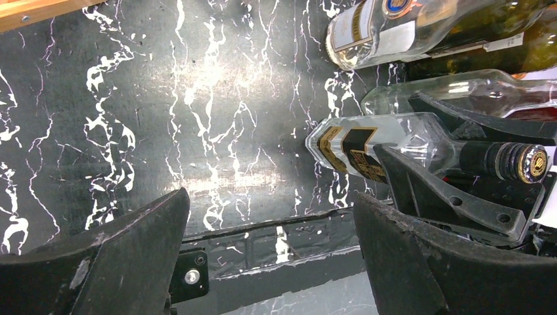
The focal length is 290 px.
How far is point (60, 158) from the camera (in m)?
0.317
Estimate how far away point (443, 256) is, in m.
0.070
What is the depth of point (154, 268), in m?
0.108
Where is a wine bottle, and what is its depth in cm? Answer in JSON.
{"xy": [385, 31], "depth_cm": 33.3}
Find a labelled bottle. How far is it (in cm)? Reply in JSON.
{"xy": [509, 160], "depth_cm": 22.9}
